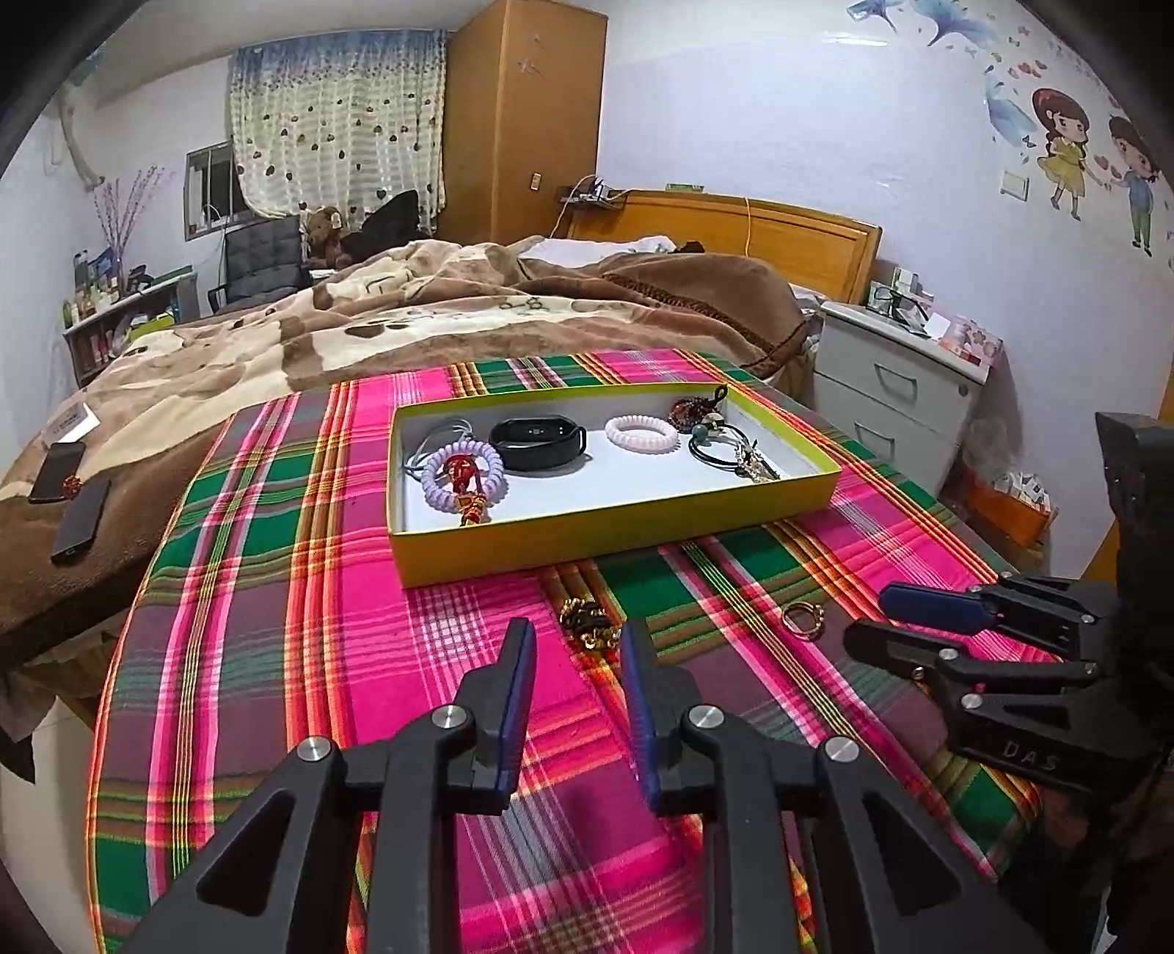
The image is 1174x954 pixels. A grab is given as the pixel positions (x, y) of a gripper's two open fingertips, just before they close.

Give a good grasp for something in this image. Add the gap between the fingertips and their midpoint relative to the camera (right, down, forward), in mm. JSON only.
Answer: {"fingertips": [[553, 651], [613, 602]], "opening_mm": 40, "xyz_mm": [1, 50, 195]}

